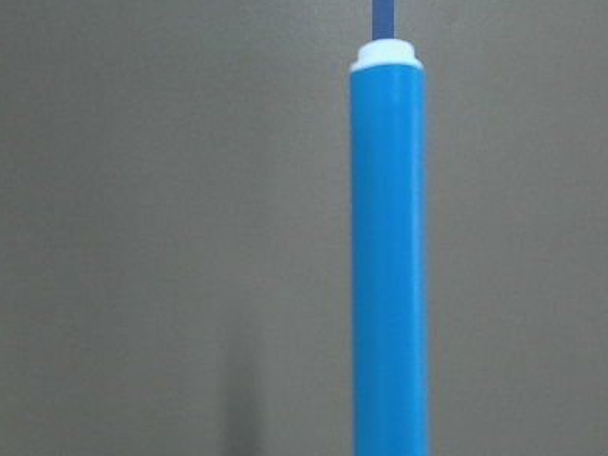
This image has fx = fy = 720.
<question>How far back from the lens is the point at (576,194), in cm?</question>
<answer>~32.7 cm</answer>
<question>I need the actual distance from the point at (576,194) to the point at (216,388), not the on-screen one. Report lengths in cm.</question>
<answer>~18.5 cm</answer>
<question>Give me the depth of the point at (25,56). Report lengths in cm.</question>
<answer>~31.8 cm</answer>
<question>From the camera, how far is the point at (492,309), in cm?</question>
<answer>~32.1 cm</answer>
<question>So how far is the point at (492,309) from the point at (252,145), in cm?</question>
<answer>~13.1 cm</answer>
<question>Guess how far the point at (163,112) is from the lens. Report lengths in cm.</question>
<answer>~31.9 cm</answer>
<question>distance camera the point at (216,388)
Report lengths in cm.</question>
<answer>~31.0 cm</answer>
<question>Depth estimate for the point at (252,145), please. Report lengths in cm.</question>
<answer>~32.0 cm</answer>
